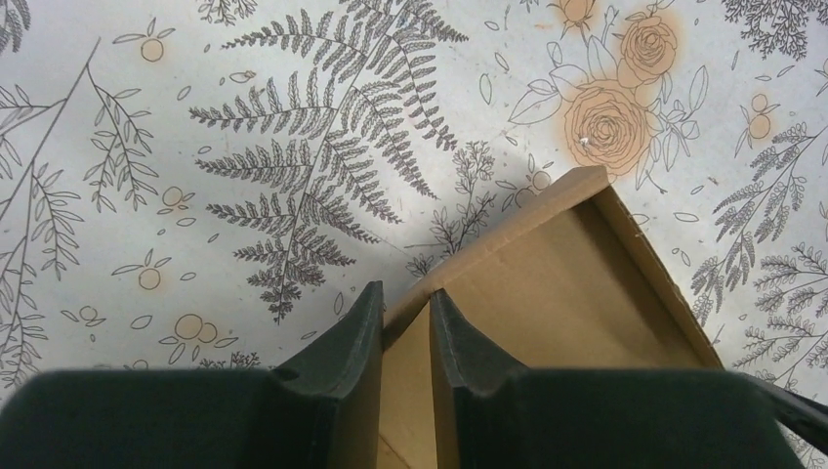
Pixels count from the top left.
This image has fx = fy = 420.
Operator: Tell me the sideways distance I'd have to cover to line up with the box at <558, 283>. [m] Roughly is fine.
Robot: That's 0.06 m to the right.
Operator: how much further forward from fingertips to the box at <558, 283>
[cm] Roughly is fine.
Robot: Around 2 cm forward.
